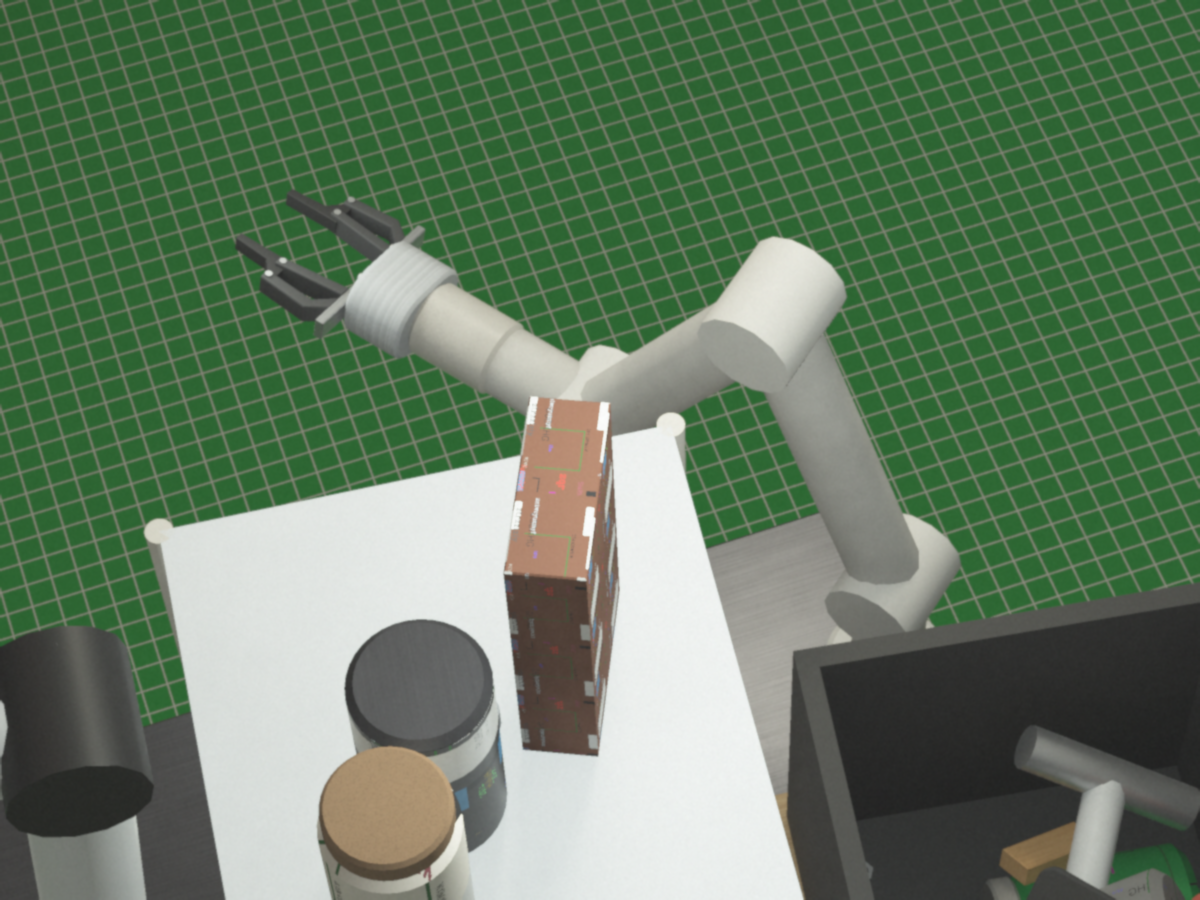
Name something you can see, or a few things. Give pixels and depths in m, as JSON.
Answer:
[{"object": "hammer", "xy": [1103, 796], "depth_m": 1.991}, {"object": "can", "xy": [433, 711], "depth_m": 1.497}]

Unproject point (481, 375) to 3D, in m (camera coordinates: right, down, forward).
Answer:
(-0.073, -0.046, 2.105)

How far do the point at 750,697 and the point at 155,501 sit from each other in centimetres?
130.5

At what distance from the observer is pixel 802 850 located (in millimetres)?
2081

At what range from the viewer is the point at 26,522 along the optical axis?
336.5 centimetres

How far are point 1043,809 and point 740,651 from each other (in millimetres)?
220

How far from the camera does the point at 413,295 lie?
2.113 m

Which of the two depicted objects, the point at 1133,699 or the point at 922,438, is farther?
the point at 922,438

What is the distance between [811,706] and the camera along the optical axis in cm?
193.6

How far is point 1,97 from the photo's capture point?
363.9cm

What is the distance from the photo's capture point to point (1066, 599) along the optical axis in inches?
129.35

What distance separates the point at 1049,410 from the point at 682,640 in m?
1.799

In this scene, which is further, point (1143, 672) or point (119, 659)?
point (1143, 672)

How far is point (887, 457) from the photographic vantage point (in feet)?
11.070

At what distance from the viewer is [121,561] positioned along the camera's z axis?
333.9cm

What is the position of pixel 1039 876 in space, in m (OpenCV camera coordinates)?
(0.249, 0.242, 1.941)

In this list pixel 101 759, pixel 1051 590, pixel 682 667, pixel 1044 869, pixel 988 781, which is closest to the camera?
pixel 101 759

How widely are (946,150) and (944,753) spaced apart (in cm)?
157.8
